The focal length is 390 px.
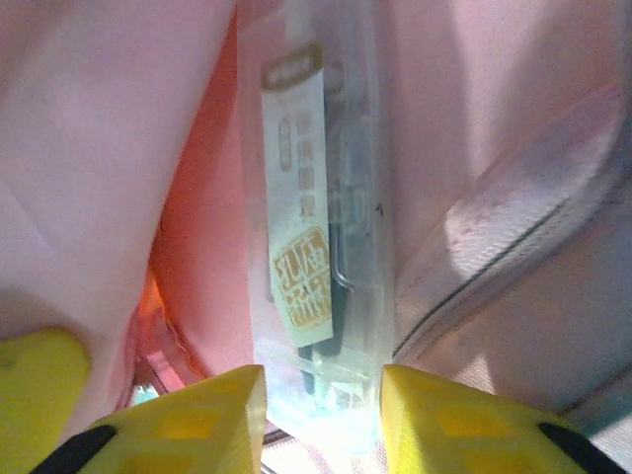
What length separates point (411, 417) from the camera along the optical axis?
0.066 metres

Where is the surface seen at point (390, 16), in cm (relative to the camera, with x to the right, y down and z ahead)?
(1.8, -5.4, 9.2)

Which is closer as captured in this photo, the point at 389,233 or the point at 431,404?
the point at 431,404

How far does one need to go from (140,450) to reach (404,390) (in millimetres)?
47

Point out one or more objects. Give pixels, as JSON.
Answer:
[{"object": "clear plastic pen pack", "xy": [316, 247]}]

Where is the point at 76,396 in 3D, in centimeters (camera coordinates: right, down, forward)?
(-6.2, 4.0, 9.8)

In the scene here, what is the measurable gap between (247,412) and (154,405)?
17 millimetres

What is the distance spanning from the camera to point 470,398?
7.2cm

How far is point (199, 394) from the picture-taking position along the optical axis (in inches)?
2.95

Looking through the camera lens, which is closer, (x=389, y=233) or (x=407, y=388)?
(x=407, y=388)

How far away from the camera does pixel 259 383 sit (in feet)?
0.270

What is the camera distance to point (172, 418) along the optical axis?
0.227ft

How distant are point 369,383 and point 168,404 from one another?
0.171 feet

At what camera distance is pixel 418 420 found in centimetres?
6.5

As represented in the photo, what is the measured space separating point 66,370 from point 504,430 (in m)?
0.099

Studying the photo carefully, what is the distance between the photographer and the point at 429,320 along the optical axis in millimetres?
96

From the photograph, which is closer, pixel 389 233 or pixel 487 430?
pixel 487 430

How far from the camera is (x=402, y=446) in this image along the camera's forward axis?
65 mm
